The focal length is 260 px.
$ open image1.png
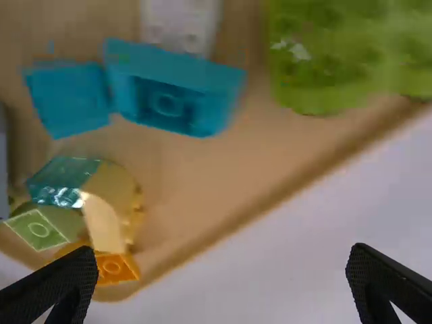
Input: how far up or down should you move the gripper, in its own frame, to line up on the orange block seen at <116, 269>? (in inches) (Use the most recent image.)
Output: down by 3.2 inches
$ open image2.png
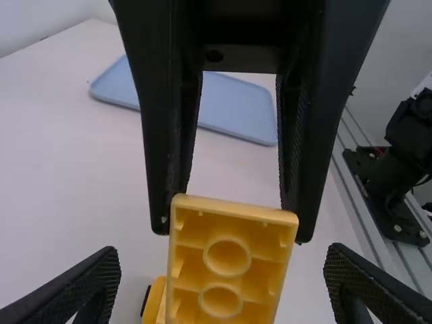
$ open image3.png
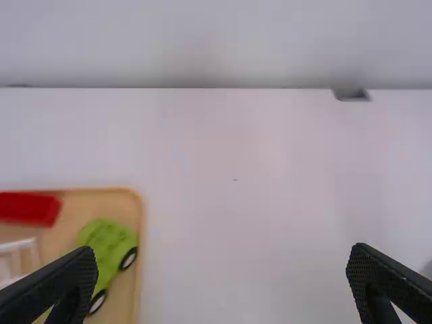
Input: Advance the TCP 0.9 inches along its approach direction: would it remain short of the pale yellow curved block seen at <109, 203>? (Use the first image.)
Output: yep
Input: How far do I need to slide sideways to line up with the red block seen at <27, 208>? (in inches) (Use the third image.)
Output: left by 8.7 inches
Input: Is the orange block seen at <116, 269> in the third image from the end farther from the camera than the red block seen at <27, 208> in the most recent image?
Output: nope
